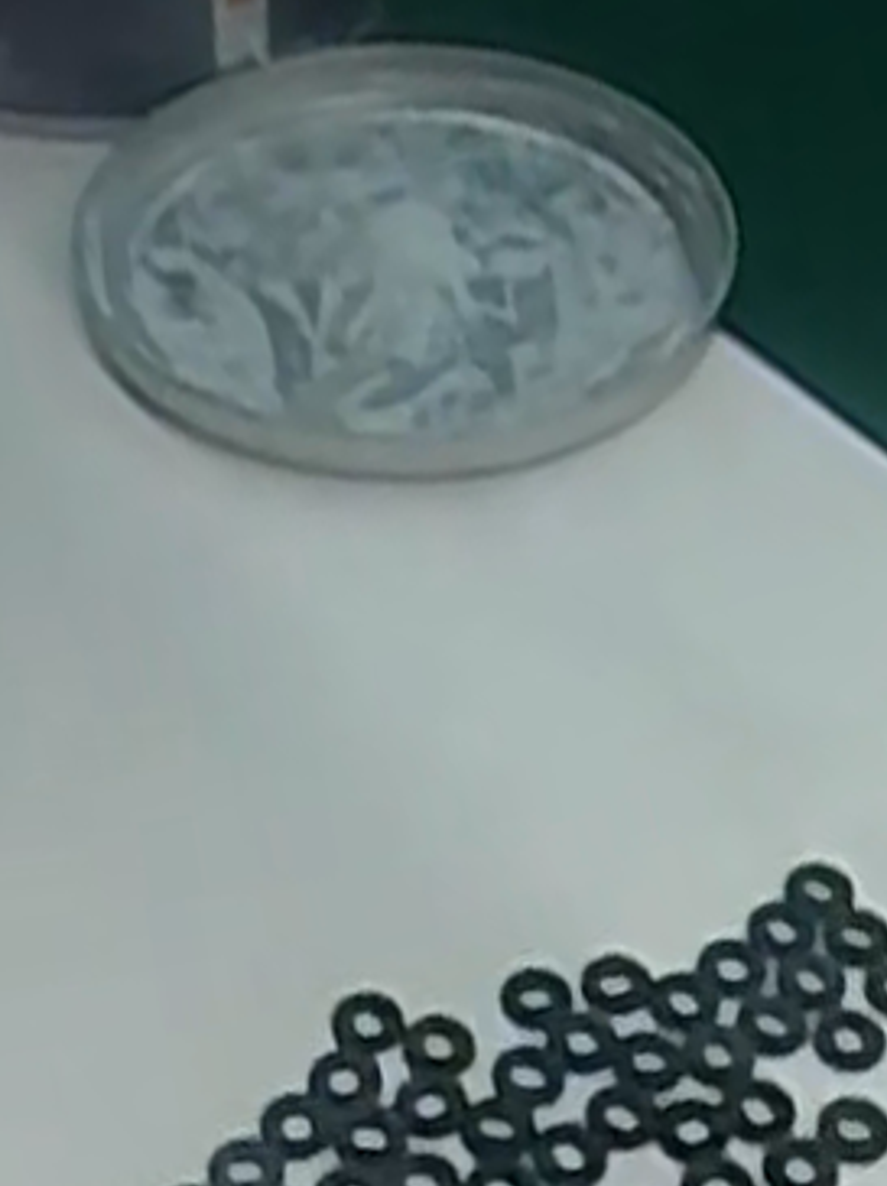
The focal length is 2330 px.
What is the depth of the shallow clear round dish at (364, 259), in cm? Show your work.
Edges: (70, 259), (736, 259)
Actual size ≈ 13.7 cm
Apparent size = 736 − 70 = 666 px
Depth = focal length × actual size ÷ apparent size = 2330 × 13.7 ÷ 666 = 47.9 cm
